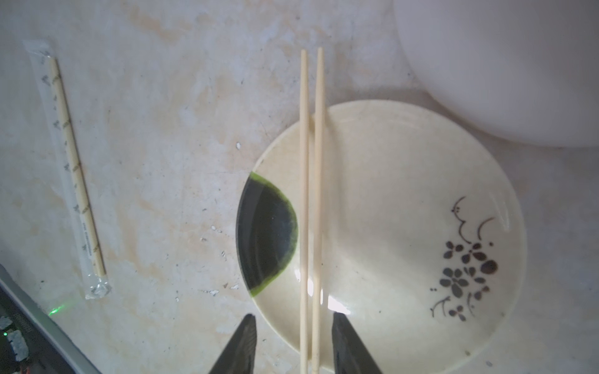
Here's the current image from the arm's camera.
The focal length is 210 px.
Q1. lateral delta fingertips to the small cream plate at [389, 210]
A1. For the small cream plate at [389, 210]: 53 mm right.

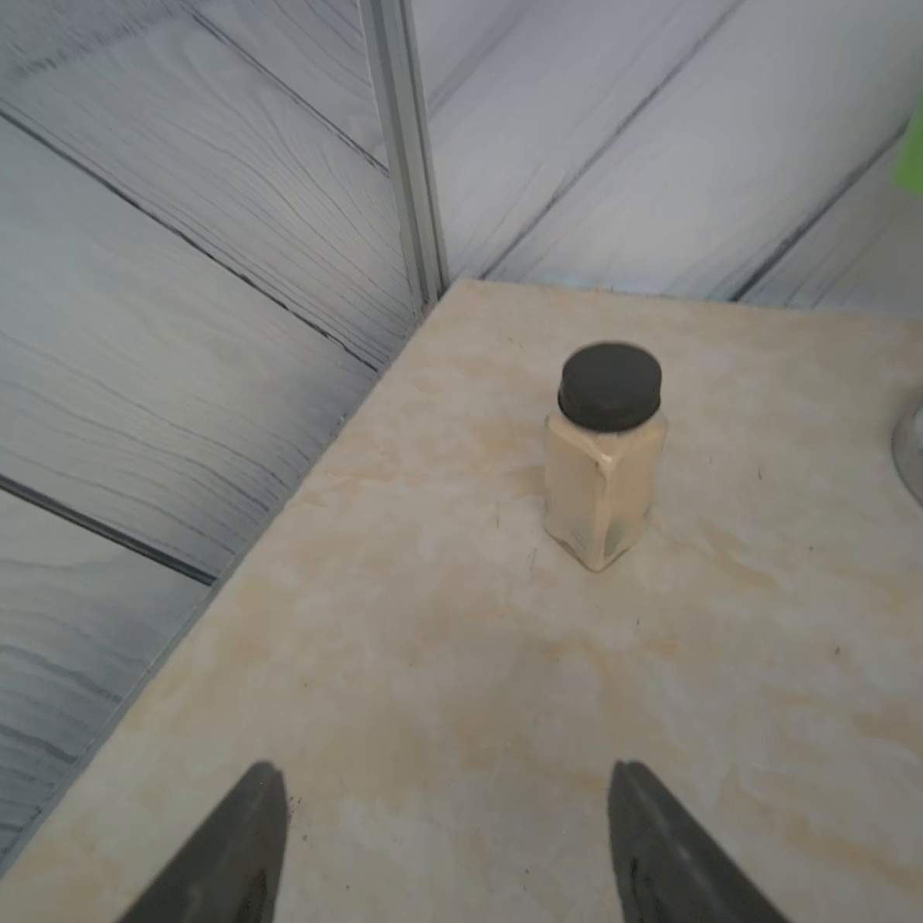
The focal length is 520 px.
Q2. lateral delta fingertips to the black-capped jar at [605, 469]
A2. For the black-capped jar at [605, 469]: 70 mm right.

